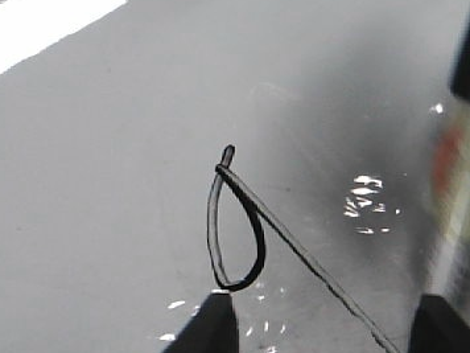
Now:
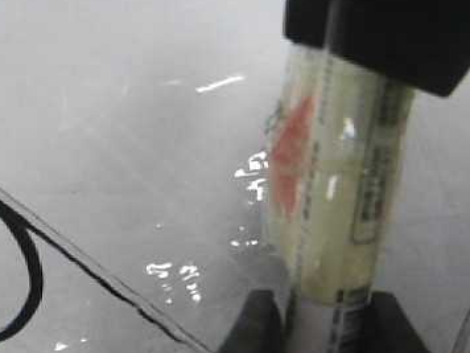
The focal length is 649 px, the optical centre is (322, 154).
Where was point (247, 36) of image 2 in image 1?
[416, 82]
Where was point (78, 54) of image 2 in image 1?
[295, 86]
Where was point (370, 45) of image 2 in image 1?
moved
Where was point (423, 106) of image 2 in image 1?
out of view
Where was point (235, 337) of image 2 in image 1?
on the gripper
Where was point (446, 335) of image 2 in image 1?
out of view
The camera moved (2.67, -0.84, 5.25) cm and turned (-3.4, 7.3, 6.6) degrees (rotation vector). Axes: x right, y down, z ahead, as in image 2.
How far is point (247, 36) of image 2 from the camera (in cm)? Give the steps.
In image 1: (416, 82)
Lens distortion: small
With the camera's turn undone = (416, 82) rotated by (3.4, -7.3, -6.6) degrees = (322, 38)
Disparity in x = 322 - 247 = 75 px
Pixels from centre = 322 - 322 = 0 px
Depth = (focal length * move right - pixels from centre * move ahead) / disparity = (649 * 2.67 - 0 * 5.25) / 75 = (1732.83 - 0) / 75 = 1732.83 / 75 = 23.1 cm
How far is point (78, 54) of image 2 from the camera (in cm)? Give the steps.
In image 1: (295, 86)
Lens distortion: small
With the camera's turn undone = (295, 86) rotated by (3.4, -7.3, -6.6) degrees = (201, 54)
Disparity in x = 201 - 78 = 123 px
Pixels from centre = 201 - 322 = -121 px
Depth = (focal length * move right - pixels from centre * move ahead) / disparity = (649 * 2.67 - (-121) * 5.25) / 123 = (1732.83 - (-635.25)) / 123 = 2368.08 / 123 = 19.3 cm
